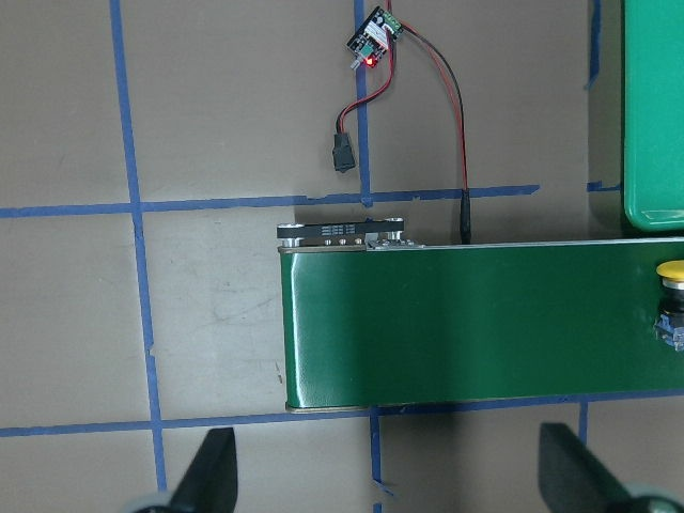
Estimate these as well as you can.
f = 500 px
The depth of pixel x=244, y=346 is five hundred thirty-nine millimetres.
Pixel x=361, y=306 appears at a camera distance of four hundred sixty-four millimetres.
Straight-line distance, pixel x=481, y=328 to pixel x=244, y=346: two hundred fifty millimetres.
